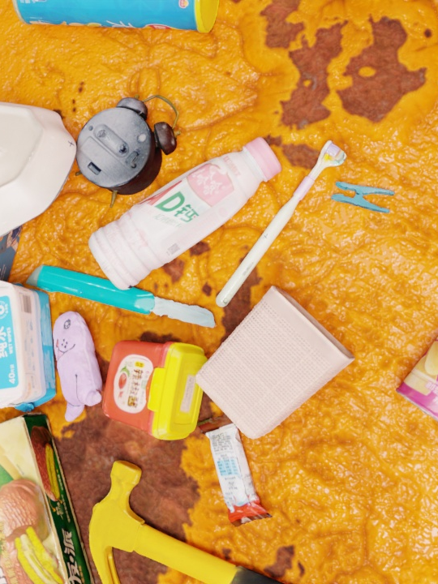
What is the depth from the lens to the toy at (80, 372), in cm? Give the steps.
Opposite edges: (65, 311), (83, 410)
Real size parallel to the image plane: about 10.2 cm
Size in the image = sqrt((83 - 65)^2 + (410 - 311)^2) = 101 px
Focal length: about 740 px
Distance from the camera = focal length * real size / size in the image = 740 * 10.2 / 101 = 74.7 cm
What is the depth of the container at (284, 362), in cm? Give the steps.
Opposite edges: (317, 321), (225, 414)
Real size parallel to the image plane: about 11.9 cm
Size in the image = sqrt((317 - 225)^2 + (414 - 321)^2) = 131 px
Distance from the camera = focal length * real size / size in the image = 740 * 11.9 / 131 = 67.2 cm
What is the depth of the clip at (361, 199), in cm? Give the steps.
Opposite edges: (335, 183), (393, 194)
Real size parallel to the image plane: about 5.5 cm
Size in the image = sqrt((393 - 335)^2 + (194 - 183)^2) = 59 px
Distance from the camera = focal length * real size / size in the image = 740 * 5.5 / 59 = 69.0 cm
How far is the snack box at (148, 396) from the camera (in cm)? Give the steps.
Opposite edges: (104, 390), (202, 391)
Real size parallel to the image plane: about 9.5 cm
Size in the image = sqrt((202 - 104)^2 + (391 - 390)^2) = 98 px
Distance from the camera = focal length * real size / size in the image = 740 * 9.5 / 98 = 71.7 cm
